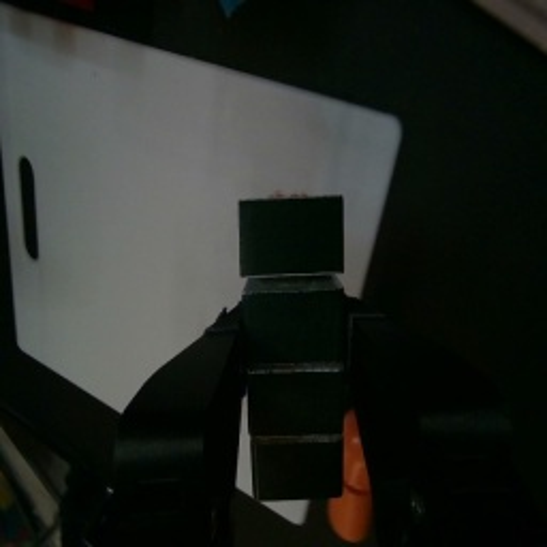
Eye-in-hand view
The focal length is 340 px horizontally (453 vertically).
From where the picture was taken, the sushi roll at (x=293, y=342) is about 11.6 centimetres away.
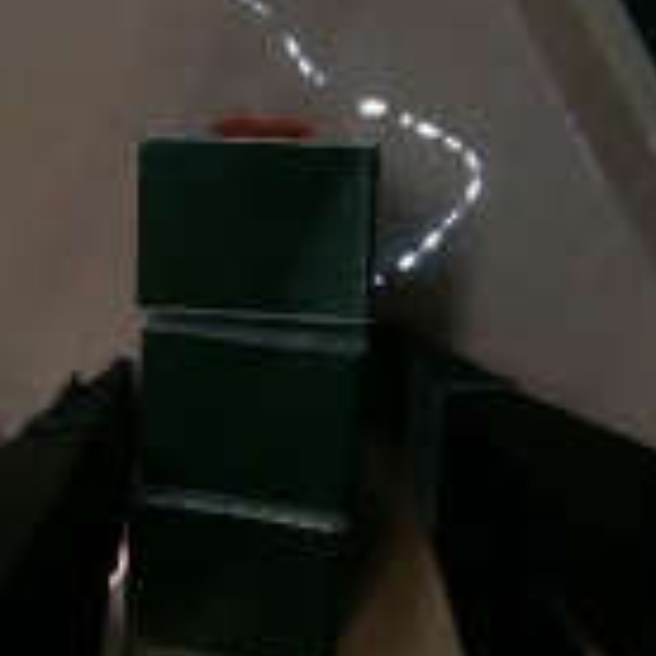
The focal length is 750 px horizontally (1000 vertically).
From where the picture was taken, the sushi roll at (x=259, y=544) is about 12.1 centimetres away.
